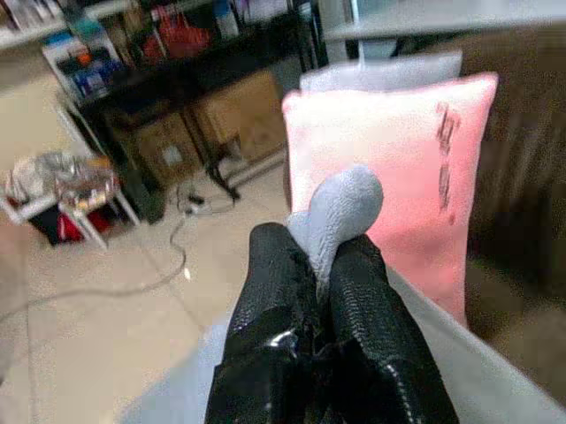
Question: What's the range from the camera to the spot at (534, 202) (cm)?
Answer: approximately 54.7 cm

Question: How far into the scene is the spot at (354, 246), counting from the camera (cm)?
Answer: approximately 7.7 cm

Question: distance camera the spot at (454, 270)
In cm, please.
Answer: approximately 48.0 cm

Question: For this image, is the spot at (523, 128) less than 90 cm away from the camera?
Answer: yes

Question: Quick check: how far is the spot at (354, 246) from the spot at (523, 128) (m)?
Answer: approximately 0.605 m

